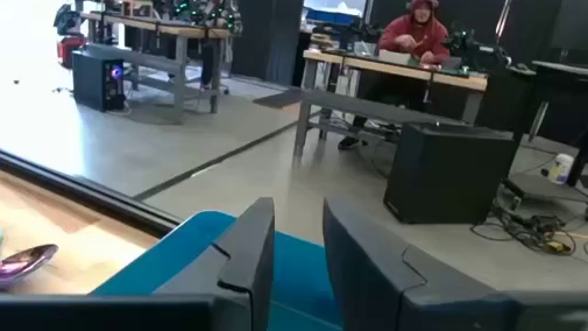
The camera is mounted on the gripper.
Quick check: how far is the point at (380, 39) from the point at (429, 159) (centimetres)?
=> 110
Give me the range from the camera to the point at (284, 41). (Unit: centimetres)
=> 512
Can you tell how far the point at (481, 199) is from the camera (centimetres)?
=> 241
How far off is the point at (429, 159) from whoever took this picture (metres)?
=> 2.15
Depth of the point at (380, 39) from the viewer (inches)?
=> 110
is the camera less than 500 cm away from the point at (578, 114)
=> yes
